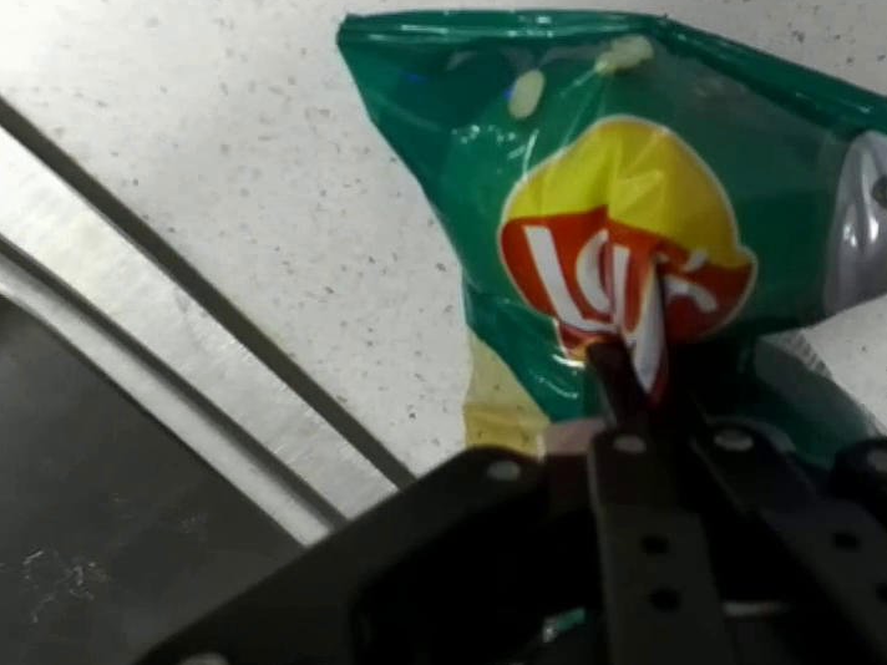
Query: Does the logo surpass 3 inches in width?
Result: Nope
